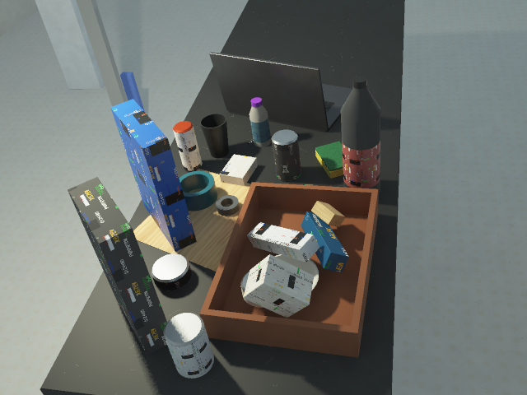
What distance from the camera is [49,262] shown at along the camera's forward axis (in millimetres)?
2722

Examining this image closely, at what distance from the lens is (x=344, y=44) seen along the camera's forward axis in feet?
6.700

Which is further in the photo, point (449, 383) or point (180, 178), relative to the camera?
point (449, 383)

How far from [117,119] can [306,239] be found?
50.2 centimetres

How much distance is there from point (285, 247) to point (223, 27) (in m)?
3.680

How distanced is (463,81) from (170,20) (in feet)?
8.193

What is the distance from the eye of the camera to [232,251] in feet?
4.025

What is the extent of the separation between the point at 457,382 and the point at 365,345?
1097 millimetres

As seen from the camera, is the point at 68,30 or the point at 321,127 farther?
the point at 68,30

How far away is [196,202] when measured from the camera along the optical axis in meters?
1.426

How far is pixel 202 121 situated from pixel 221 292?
0.574 m

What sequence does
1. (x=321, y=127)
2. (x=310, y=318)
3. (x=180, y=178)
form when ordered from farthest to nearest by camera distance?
(x=321, y=127) → (x=180, y=178) → (x=310, y=318)

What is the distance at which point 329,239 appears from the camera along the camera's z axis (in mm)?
1205

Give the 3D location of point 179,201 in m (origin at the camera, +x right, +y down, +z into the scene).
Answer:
(-0.186, 0.008, 1.266)

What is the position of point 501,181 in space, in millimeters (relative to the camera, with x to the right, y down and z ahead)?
(1148, -77, 2764)

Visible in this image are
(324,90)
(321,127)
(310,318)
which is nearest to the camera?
(310,318)

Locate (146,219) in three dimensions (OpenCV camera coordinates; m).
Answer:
(-0.295, 0.055, 1.444)

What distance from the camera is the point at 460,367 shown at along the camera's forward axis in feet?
6.698

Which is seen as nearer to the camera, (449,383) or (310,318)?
(310,318)

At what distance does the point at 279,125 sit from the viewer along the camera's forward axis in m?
1.697

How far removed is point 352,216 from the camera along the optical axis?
1.355 m

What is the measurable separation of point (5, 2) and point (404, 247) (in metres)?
4.259

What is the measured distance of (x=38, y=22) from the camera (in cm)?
514.4
